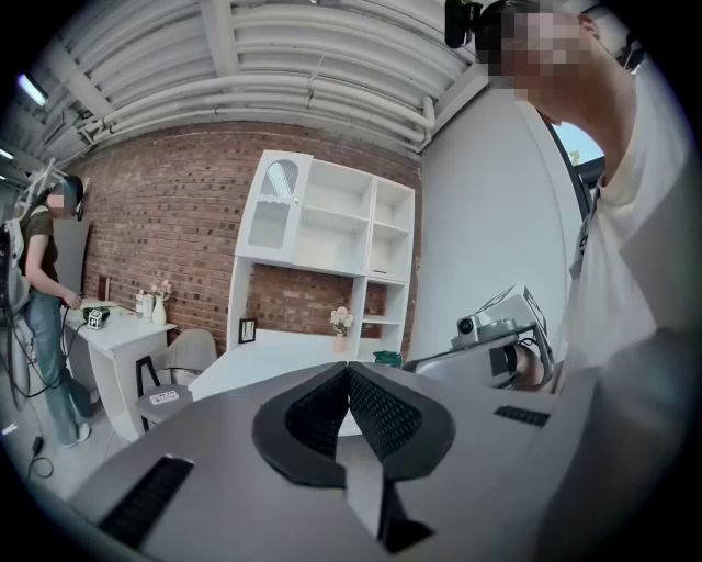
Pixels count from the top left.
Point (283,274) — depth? 110.3 centimetres
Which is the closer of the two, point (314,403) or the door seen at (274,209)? Point (314,403)
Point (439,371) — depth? 9.1 centimetres
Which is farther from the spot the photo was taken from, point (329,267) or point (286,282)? Point (286,282)
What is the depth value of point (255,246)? 76.1 centimetres
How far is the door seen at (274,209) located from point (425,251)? 121.3 centimetres
